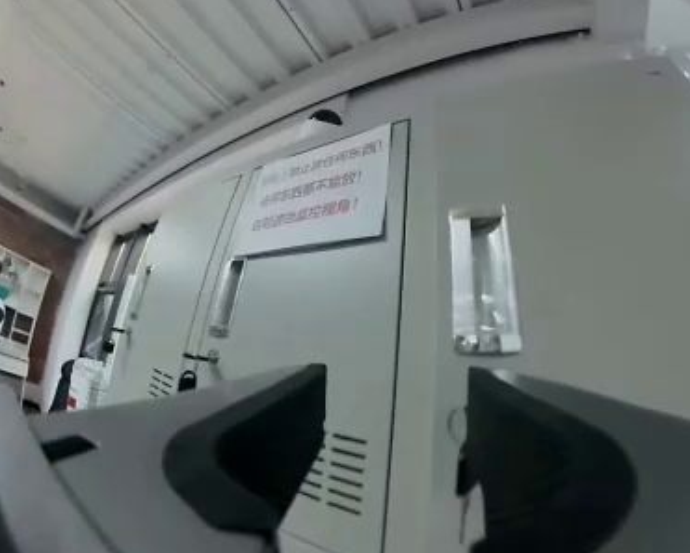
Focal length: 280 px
**Question:** From the spot at pixel (547, 8), how far is the spot at pixel (322, 473)? Measure in inches. Just the number.
**Answer:** 56.8

**Question:** Which of these is closer to the viewer: the spot at pixel (411, 64) or the spot at pixel (304, 278)?
**Answer:** spot at pixel (304, 278)

**Question:** Tell me the distance between the spot at pixel (586, 79) and the spot at pixel (451, 116). Measure in inches. Just the number.
**Answer:** 6.1

**Question:** How far does the spot at pixel (547, 8) lie from the point of view of this shot? Measure in inches. Just the number.
**Answer:** 23.5

**Question:** is the spot at pixel (322, 473) more distant from the lens than the spot at pixel (451, 116)
Return a boolean.
**Answer:** false

